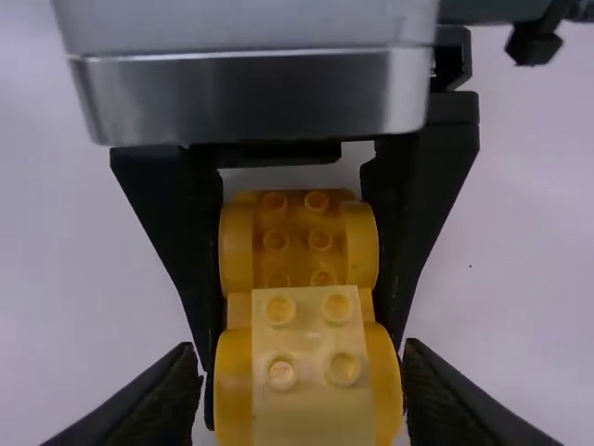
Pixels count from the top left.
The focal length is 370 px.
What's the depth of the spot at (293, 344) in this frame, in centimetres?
About 10.0 centimetres
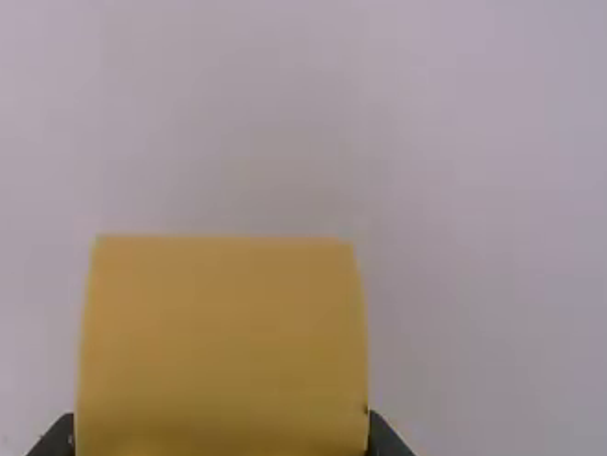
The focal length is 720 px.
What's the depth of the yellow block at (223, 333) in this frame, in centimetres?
About 8.1 centimetres
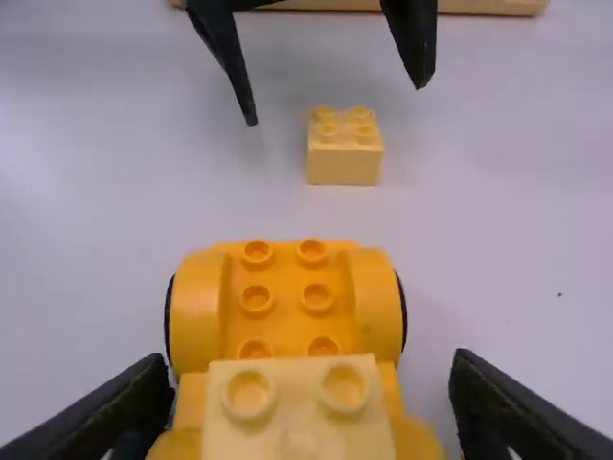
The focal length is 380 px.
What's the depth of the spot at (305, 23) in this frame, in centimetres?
About 33.9 centimetres
